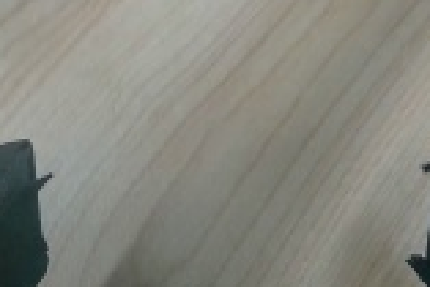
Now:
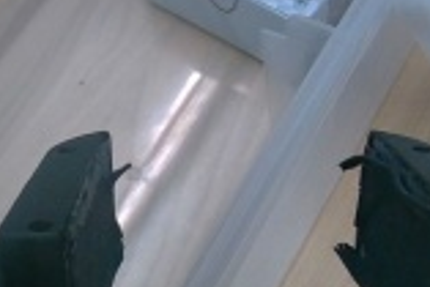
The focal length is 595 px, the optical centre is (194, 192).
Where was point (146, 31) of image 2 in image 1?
out of view
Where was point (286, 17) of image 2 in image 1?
out of view
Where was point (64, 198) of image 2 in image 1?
on the gripper
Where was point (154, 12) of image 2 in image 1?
out of view
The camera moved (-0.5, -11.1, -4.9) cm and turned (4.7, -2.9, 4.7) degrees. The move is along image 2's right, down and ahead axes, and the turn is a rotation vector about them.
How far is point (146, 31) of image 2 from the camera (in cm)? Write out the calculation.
Same point in image 1: out of view, so can't triangulate
Depth ≈ 26.2 cm
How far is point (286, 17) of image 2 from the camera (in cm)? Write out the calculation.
Same point in image 1: out of view, so can't triangulate
Depth ≈ 21.2 cm
